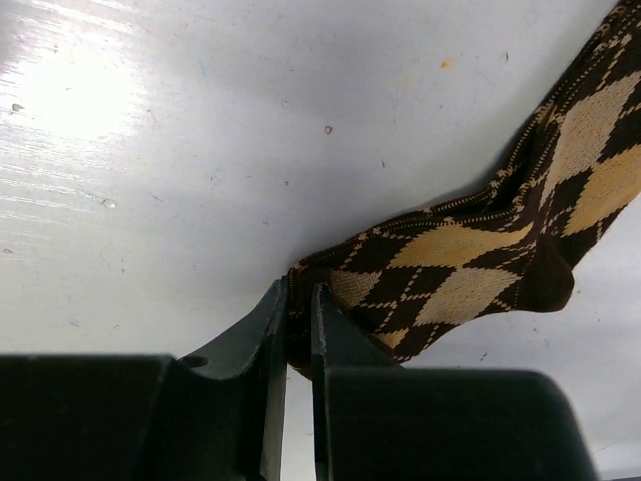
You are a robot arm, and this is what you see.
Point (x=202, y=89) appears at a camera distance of 4.5 in.
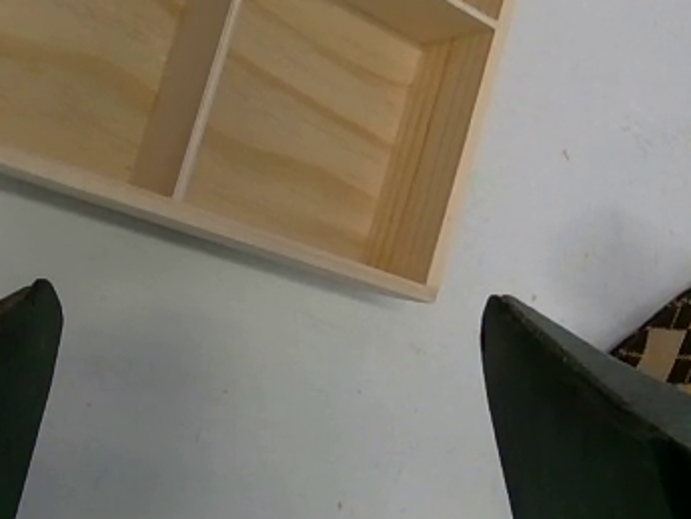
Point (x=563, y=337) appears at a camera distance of 4.8 in.
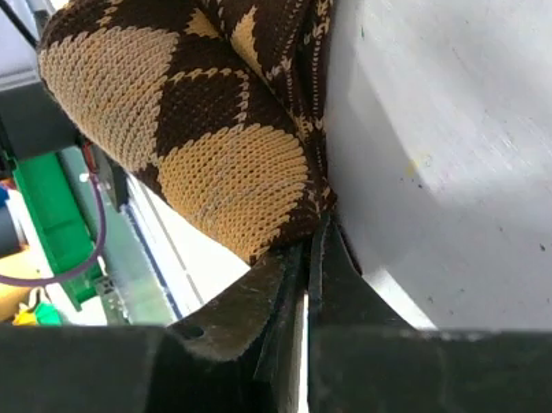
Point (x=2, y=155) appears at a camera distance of 17.9 in.
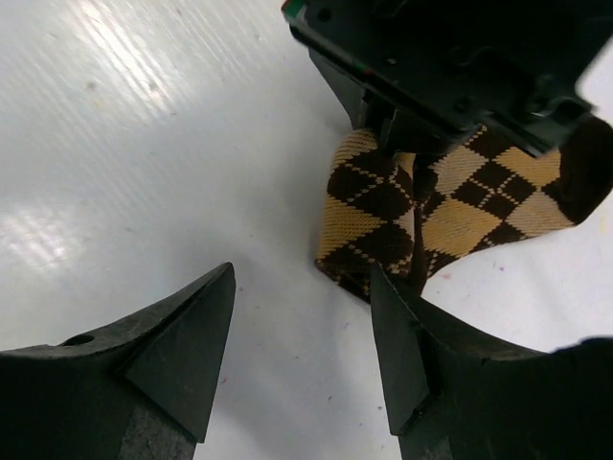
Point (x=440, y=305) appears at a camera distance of 8.5 in.
